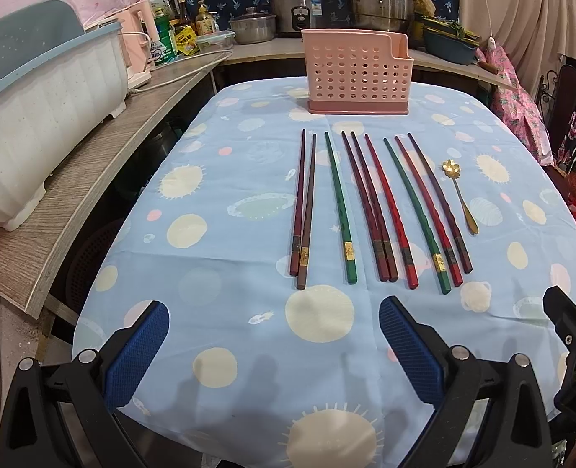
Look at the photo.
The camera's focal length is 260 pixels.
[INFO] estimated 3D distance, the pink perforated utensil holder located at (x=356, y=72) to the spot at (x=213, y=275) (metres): 0.37
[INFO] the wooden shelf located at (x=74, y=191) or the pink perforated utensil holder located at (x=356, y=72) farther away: pink perforated utensil holder
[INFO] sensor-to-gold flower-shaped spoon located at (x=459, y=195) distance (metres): 0.26
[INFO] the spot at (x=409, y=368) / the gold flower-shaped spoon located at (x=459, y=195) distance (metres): 0.26
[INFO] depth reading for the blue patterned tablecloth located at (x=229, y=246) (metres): 0.25
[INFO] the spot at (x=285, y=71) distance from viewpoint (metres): 0.72
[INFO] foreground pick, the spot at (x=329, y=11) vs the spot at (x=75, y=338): spot at (x=75, y=338)
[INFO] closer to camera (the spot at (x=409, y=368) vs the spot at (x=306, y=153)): spot at (x=409, y=368)
